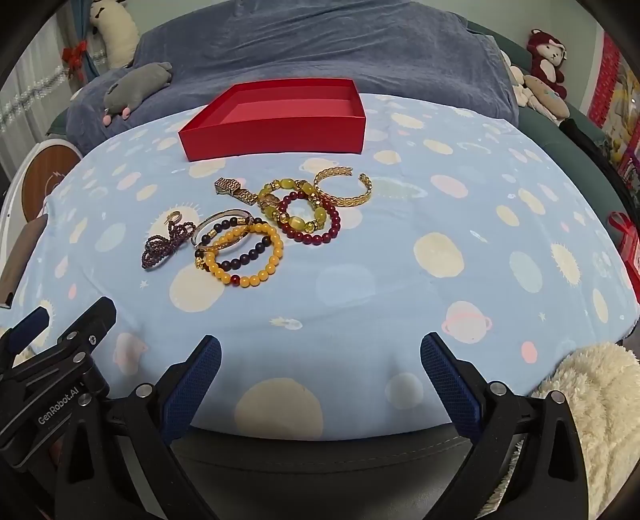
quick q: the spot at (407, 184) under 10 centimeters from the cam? no
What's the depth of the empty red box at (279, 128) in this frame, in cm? 25.8 centimeters
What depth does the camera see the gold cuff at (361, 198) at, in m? 0.230 meters
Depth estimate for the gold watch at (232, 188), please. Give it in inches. 9.2 inches
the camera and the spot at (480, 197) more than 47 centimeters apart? no
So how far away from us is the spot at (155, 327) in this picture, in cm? 15.9 centimeters
